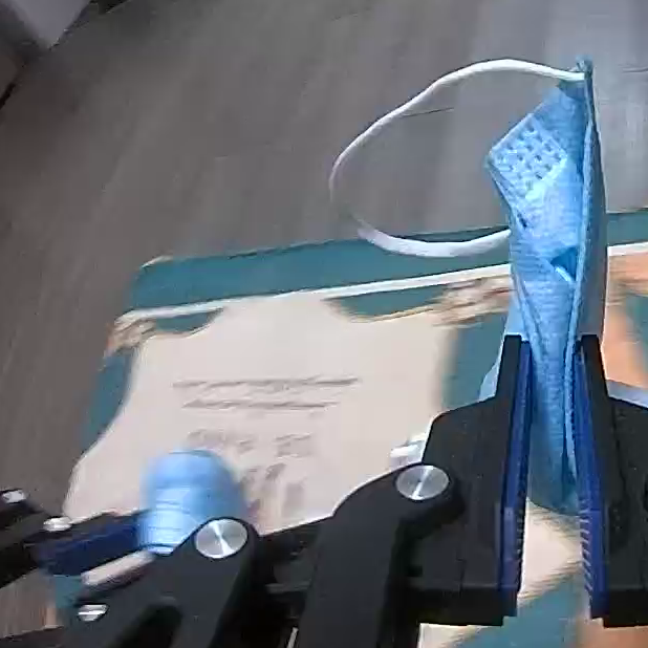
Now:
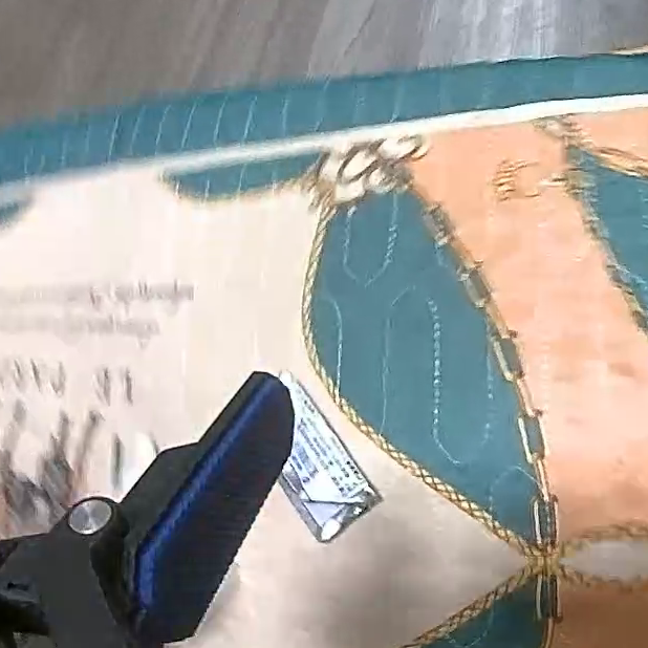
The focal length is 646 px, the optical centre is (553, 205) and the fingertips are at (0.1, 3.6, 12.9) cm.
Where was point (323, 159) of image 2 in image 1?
[446, 290]
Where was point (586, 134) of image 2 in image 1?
[626, 270]
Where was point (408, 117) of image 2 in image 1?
[508, 261]
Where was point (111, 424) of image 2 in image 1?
[289, 472]
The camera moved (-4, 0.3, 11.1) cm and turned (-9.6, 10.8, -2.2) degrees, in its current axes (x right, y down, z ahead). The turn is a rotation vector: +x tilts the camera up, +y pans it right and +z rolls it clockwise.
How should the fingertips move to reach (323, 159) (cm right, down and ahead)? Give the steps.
Same point in image 1: (446, 290)
Lens distortion: too large to triangulate
Depth by eye ≈ 25.8 cm
Right of the camera ≈ -9.6 cm
Down from the camera ≈ -1.9 cm
Offset = (right, down, depth) - fingertips = (-9.6, -1.9, 25.8) - (0.1, 3.6, 12.9) = (-9.7, -5.5, 12.9) cm
Between the fingers? no
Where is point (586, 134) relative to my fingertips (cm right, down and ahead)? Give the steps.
Same point in image 1: (626, 270)
Lens distortion: small
With the camera's turn undone = (626, 270) rotated by (9.6, -10.8, 2.2) degrees = (503, 162)
Disparity in x = 503 - 586 = -83 px
Pixels from centre = 503 - 553 = -50 px
Depth = (focal length × move right - pixels from centre × move ahead) / disparity = (646 × (-4) - (-50) × 11.1) / (-83) = (-2584 - (-555)) / (-83) = -2029 / (-83) = 24.4 cm
Right of the camera = (x - centre x) × depth / focal length = (586 - 553) × 24.4 / 646 = 1.2 cm
Down from the camera = (y - centre y) × depth / focal length = (134 - 205) × 24.4 / 646 = -2.7 cm
Offset = (right, down, depth) - fingertips = (1.2, -2.7, 24.4) - (0.1, 3.6, 12.9) = (1.1, -6.3, 11.5) cm
Between the fingers? no
